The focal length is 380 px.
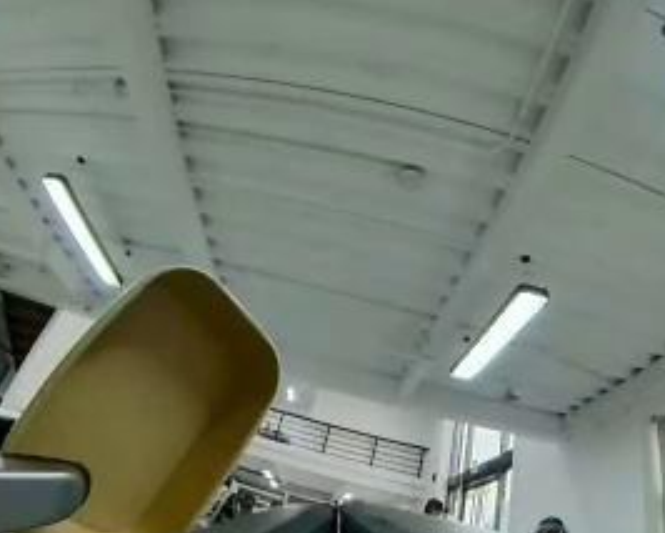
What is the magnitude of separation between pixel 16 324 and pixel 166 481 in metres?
6.210

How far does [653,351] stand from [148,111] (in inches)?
170.17

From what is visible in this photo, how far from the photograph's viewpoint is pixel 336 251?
9.529 feet

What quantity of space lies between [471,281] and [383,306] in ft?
2.772

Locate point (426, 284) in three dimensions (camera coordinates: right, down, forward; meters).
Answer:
(0.728, 0.130, 2.909)

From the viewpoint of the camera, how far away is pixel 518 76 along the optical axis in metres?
1.614

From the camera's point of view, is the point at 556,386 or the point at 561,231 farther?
the point at 556,386

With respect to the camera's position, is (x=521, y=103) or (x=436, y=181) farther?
(x=436, y=181)

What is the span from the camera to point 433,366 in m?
3.639

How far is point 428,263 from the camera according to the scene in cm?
274.6

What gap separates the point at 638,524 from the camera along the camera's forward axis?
226.4cm

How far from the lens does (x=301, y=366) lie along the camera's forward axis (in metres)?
4.163

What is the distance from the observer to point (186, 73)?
81.05 inches

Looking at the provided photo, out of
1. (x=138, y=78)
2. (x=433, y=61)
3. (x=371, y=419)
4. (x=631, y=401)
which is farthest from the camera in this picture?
(x=371, y=419)

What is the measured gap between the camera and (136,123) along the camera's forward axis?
7.856 feet

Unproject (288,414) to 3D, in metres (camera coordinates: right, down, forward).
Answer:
(-0.562, 1.864, 4.592)

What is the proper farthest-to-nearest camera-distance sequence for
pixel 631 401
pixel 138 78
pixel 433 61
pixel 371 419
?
pixel 371 419
pixel 631 401
pixel 138 78
pixel 433 61

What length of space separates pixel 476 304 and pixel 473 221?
81.3cm

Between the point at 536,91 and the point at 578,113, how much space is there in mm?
242

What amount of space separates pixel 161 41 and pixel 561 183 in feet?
7.772

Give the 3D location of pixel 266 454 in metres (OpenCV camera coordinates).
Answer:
(-0.858, 2.381, 4.480)

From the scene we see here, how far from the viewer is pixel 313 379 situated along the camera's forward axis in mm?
4124

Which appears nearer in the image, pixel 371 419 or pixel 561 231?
pixel 561 231
